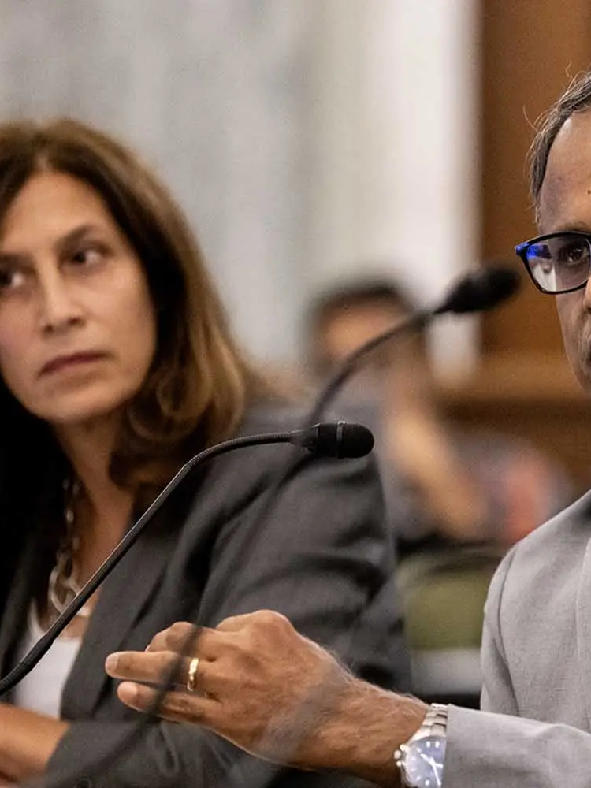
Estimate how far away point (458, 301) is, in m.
3.839
